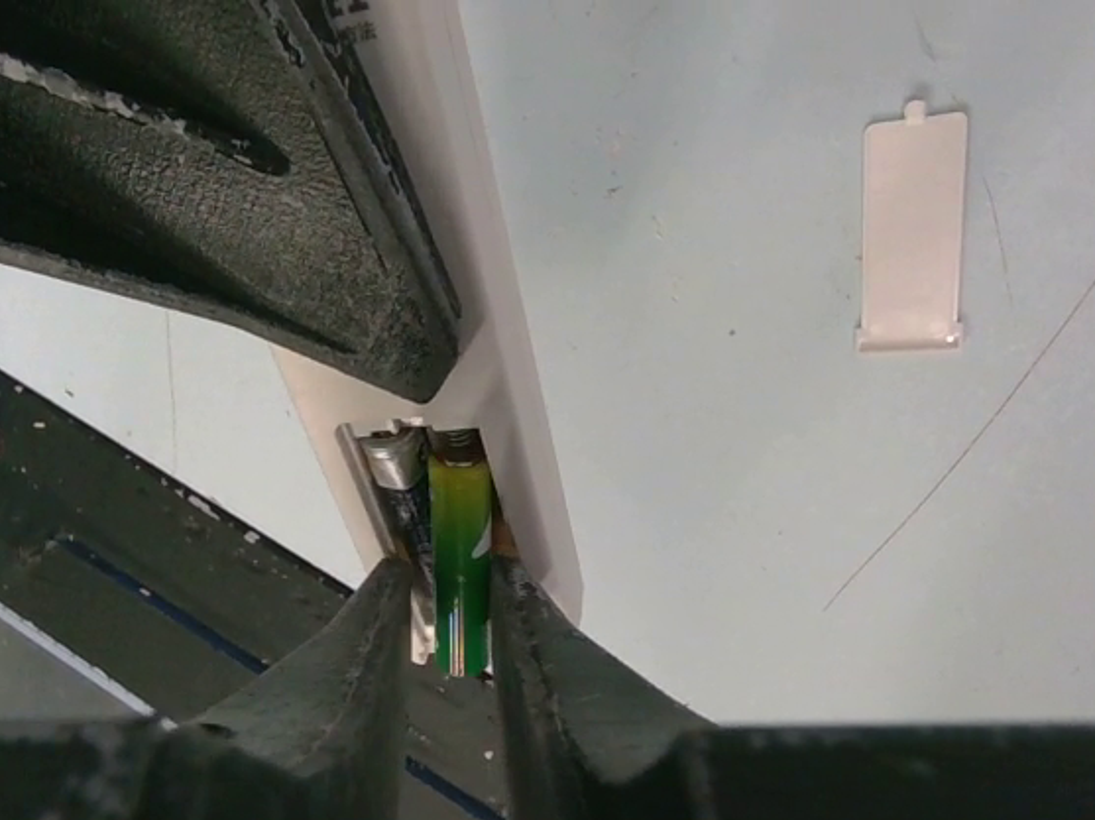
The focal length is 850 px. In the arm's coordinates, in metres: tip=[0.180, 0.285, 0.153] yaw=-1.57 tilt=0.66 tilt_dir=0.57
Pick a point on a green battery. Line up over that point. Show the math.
Green battery: pixel (462, 482)
Spot straight below the gripper: (452, 572)
Offset right in the image ~ 0.005 m
Offset up in the image ~ 0.020 m
Image right, in the arm's axes = (cos(yaw), sin(yaw)) = (cos(-1.57), sin(-1.57)) = (0.001, -1.000)
Image up, in the arm's axes = (-sin(yaw), cos(yaw)) = (1.000, 0.001)
Move = offset right * image right + offset up * image up = 0.005 * (0.001, -1.000) + 0.020 * (1.000, 0.001) = (0.020, -0.005) m
New position = tip + move = (0.180, 0.285) + (0.020, -0.005) = (0.200, 0.280) m
Length of the move = sqrt(0.020**2 + (-0.005)**2) = 0.021 m
Lined up to begin with (within 0.02 m)? 0.021 >= 0.02, so no
